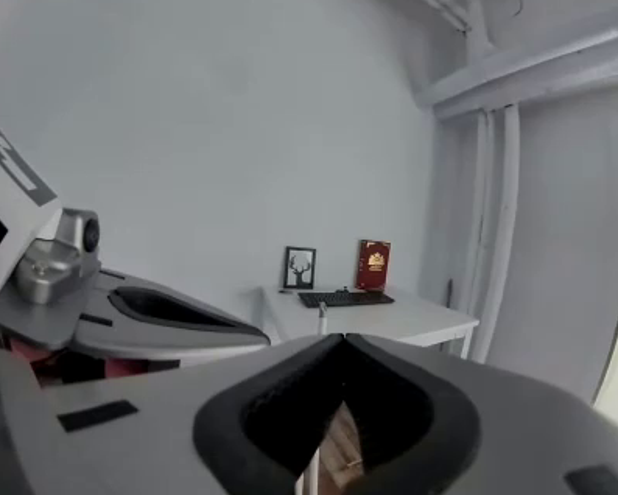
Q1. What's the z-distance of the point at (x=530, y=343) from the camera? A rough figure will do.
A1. roughly 38in

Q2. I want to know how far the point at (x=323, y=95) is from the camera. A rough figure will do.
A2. roughly 43in

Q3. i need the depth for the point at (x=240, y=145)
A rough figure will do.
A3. roughly 40in

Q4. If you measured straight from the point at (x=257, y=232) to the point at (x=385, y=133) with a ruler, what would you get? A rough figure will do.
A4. roughly 37in

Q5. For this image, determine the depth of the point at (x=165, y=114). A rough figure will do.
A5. roughly 35in

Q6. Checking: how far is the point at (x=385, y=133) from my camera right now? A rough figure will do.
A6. roughly 49in

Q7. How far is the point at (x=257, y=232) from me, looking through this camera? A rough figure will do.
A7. roughly 43in

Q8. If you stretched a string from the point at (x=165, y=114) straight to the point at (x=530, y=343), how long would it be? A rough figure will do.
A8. roughly 87in

